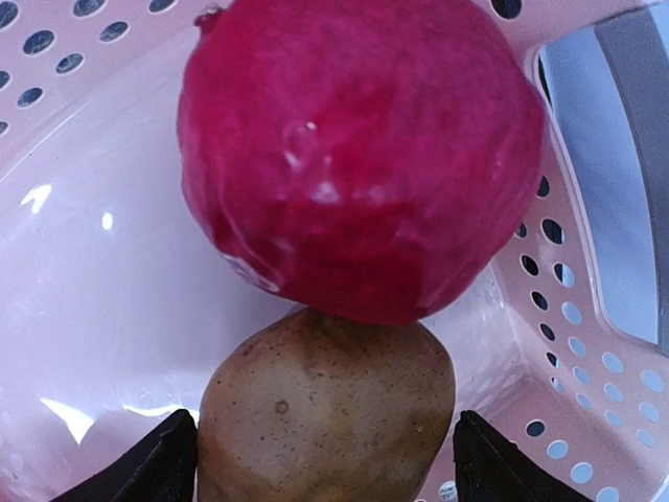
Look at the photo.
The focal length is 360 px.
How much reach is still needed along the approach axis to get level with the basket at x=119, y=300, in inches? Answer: 0.9
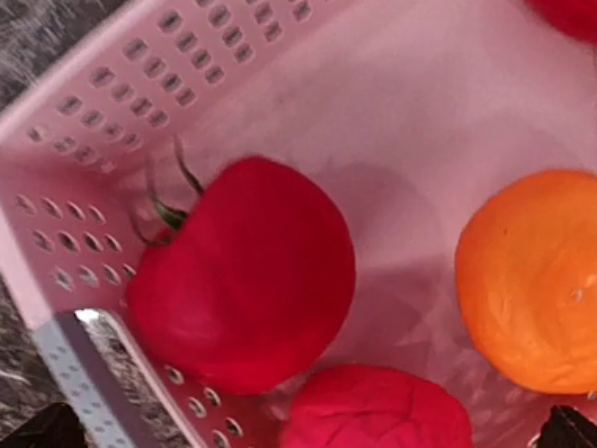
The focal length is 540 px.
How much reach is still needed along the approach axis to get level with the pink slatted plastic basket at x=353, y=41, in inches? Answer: 6.8
